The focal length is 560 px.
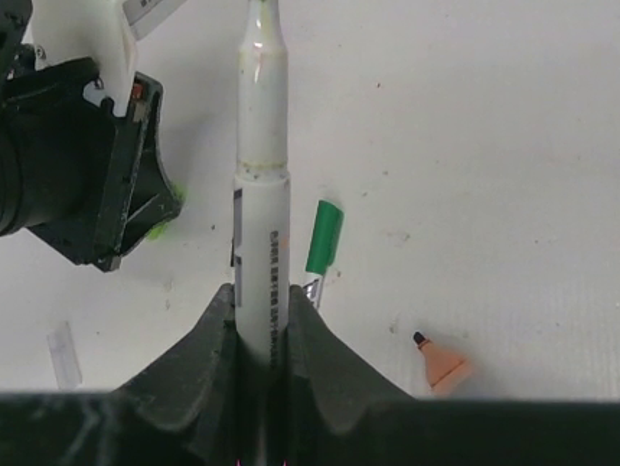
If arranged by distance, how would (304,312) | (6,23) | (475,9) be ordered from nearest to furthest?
1. (304,312)
2. (6,23)
3. (475,9)

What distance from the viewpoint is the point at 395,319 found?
30.1 centimetres

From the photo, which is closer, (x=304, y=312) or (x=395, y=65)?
(x=304, y=312)

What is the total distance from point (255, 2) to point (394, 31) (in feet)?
0.917

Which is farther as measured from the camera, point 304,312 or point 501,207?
point 501,207

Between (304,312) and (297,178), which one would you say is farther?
(297,178)

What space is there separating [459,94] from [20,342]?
0.338 meters

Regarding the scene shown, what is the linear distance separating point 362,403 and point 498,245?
234 millimetres

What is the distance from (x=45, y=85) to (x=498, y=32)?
240 mm

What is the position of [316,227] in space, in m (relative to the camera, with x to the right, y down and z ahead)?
(0.003, -0.003, 0.320)

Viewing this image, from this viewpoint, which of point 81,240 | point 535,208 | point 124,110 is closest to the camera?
point 124,110

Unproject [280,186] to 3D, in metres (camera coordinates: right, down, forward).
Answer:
(-0.005, -0.008, 0.096)

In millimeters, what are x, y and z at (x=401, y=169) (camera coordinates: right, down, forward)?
(51, -36, 320)

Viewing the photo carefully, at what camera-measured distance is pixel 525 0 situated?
0.319 meters

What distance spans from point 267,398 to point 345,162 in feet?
0.776

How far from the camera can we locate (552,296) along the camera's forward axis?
277mm

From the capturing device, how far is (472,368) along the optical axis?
0.280 metres

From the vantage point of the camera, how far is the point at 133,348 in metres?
0.354

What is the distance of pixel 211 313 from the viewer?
0.118 m

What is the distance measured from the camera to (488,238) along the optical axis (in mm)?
294

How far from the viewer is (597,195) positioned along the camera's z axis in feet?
0.922

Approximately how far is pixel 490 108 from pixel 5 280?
359 millimetres

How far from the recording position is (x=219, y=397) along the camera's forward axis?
0.259ft
